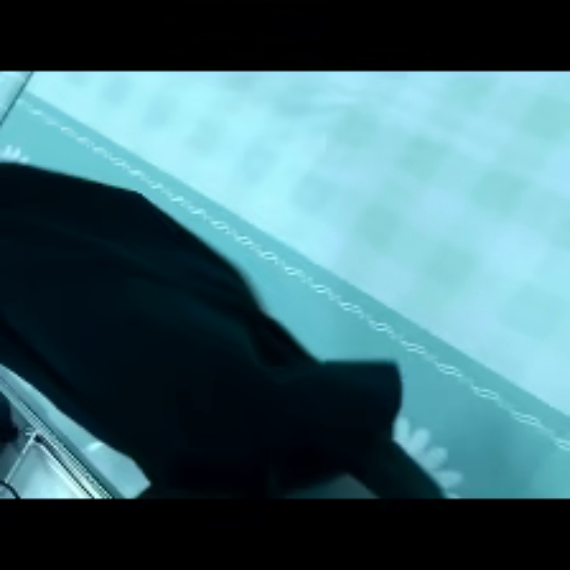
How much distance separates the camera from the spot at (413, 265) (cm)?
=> 53.2 cm
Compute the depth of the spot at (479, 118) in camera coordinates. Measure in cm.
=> 53.4 cm
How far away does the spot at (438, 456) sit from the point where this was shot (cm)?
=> 48.3 cm
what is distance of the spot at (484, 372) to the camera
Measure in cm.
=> 48.4 cm
